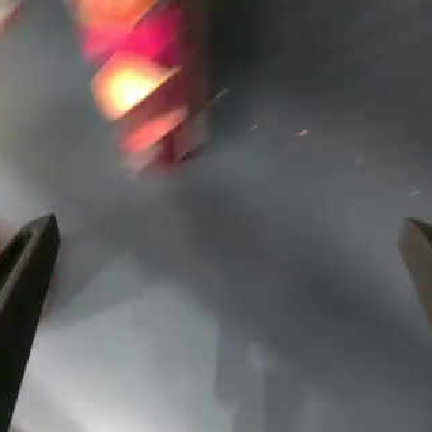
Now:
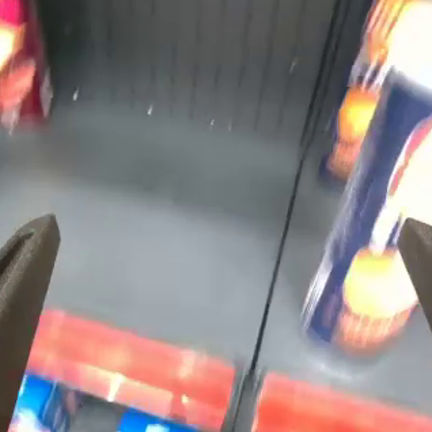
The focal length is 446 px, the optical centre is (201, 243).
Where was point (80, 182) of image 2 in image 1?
[208, 326]
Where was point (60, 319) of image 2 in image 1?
out of view
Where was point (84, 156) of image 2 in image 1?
[222, 277]
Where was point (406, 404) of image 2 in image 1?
out of view
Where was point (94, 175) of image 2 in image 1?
[228, 317]
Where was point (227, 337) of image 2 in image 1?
out of view
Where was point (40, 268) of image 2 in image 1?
on the gripper
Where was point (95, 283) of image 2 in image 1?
out of view
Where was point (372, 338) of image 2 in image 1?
out of view
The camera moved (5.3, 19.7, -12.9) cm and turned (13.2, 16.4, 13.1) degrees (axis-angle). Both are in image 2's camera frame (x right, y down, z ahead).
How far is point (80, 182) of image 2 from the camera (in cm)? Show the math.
Same point in image 1: (208, 326)
Lens distortion: small
Corrected for the turn = (208, 326) rotated by (-13.2, -16.4, -13.1) degrees = (107, 455)
Disparity in y = 455 - 182 = 273 px
Pixels from centre = 455 - 243 = 212 px
Depth = (focal length × move down - pixels from centre × move ahead) / disparity = (446 × 19.7 - 212 × (-12.9)) / 273 = (8786.2 - (-2734.8)) / 273 = 11521 / 273 = 42.2 cm
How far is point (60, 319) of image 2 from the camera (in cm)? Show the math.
Same point in image 1: out of view, so can't triangulate
Estimated depth ≈ 31.9 cm
